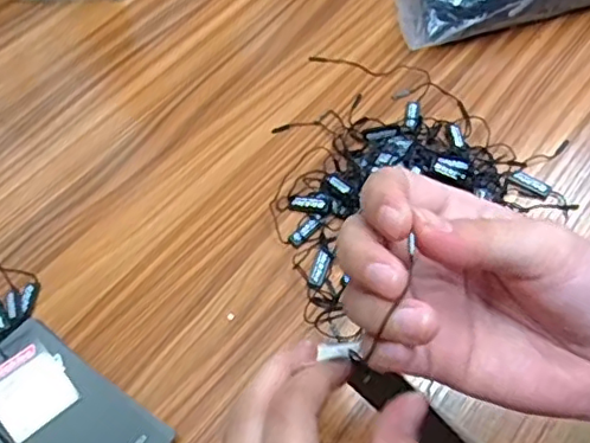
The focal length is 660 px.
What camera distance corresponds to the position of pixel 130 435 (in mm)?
365

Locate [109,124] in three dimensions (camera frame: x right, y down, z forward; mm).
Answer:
(-141, -74, 505)

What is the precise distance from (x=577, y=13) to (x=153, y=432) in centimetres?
43.3

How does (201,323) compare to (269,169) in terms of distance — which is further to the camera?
(269,169)

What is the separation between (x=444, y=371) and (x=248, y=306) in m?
0.195

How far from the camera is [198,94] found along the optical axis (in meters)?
0.516

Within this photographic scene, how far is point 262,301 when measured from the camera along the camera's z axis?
0.418 m

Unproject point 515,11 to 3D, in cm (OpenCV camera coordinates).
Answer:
(16.5, -15.7, 48.0)

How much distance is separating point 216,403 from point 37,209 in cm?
19.5

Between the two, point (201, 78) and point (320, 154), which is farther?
point (201, 78)

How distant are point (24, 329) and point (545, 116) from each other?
0.372 metres

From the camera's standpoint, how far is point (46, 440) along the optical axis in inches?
14.00

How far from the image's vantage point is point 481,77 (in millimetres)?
492

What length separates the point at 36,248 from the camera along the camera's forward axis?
45.3 cm

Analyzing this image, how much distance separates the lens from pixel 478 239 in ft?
0.692

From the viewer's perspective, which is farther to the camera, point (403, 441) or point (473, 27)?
point (473, 27)

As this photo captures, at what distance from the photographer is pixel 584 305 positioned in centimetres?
21.8

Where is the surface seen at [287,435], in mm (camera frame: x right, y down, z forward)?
(-2, 72, 225)

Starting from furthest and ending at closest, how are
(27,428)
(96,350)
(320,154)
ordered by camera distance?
(320,154)
(96,350)
(27,428)

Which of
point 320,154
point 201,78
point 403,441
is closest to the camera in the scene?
point 403,441

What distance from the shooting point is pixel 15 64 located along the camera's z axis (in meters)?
0.543

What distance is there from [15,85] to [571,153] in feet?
1.407
